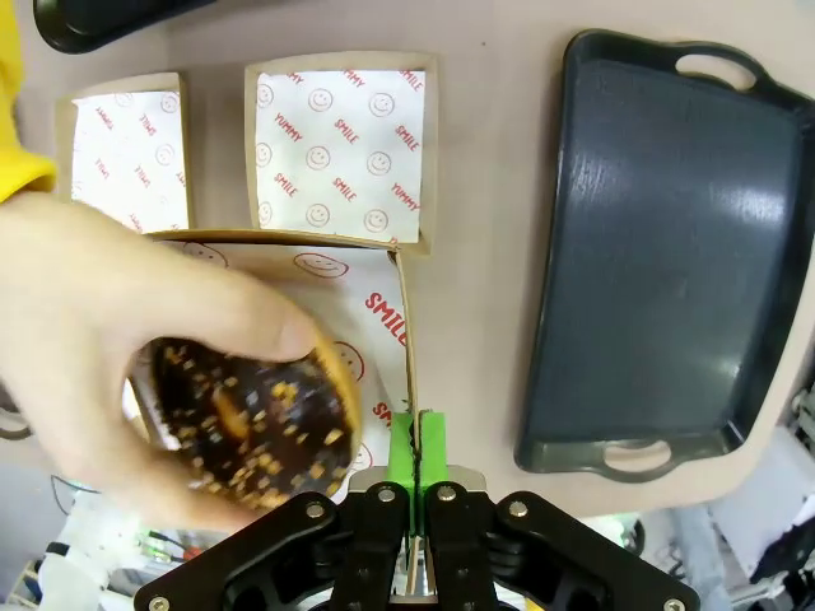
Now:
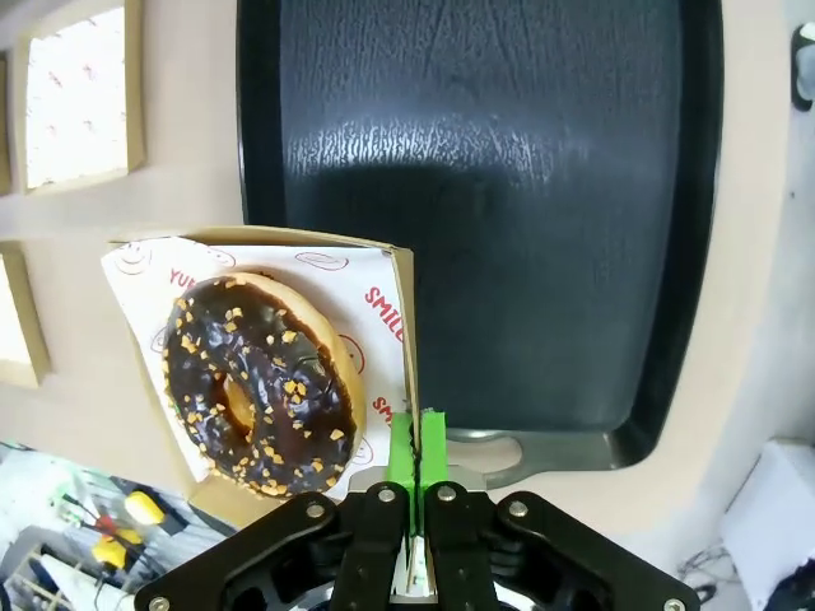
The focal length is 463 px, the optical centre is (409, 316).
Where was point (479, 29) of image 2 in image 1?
[698, 170]
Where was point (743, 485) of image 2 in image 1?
hidden
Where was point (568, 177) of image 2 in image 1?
[727, 272]
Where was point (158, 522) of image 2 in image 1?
hidden
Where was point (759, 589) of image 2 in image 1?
[749, 556]
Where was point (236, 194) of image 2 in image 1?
[507, 272]
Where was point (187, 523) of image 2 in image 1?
hidden
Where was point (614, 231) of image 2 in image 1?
[743, 304]
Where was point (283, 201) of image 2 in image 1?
[553, 283]
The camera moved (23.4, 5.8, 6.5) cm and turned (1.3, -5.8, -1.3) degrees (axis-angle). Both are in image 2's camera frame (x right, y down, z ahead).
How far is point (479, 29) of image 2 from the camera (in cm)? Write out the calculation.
Same point in image 1: (698, 170)
Lens distortion: too large to triangulate
Depth by eye ≈ 23.1 cm
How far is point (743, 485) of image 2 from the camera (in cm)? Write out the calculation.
Same point in image 1: hidden, so can't triangulate
Depth by eye ≈ 141.6 cm
